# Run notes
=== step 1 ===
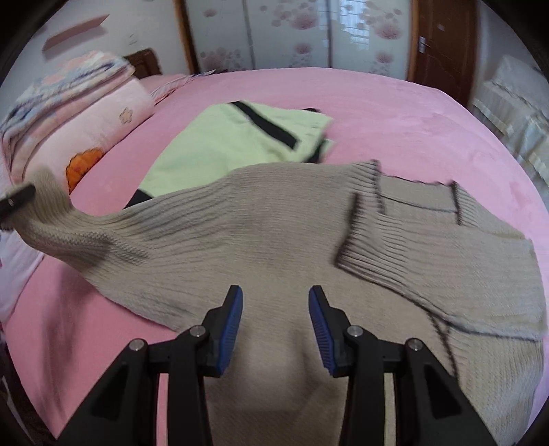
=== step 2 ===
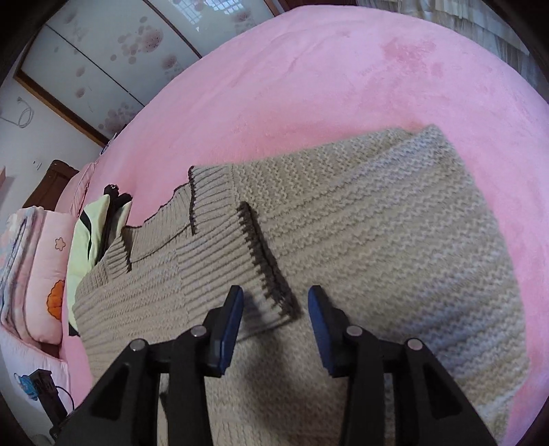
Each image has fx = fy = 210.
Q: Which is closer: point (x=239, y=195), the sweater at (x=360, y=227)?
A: the sweater at (x=360, y=227)
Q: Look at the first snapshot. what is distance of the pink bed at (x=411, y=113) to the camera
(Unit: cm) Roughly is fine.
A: approx. 49 cm
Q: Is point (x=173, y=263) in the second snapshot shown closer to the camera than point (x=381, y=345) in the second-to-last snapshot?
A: no
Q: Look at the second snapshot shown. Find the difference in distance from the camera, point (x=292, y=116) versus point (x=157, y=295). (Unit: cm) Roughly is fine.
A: approx. 3 cm
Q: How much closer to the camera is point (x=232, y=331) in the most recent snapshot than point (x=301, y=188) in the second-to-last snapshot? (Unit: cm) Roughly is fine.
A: 15 cm
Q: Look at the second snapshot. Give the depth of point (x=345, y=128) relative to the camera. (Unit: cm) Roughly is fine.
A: approx. 16 cm
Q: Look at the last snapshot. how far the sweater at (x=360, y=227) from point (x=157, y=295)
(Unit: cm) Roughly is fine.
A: approx. 19 cm
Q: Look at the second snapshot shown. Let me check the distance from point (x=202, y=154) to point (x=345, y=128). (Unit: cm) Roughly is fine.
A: approx. 19 cm
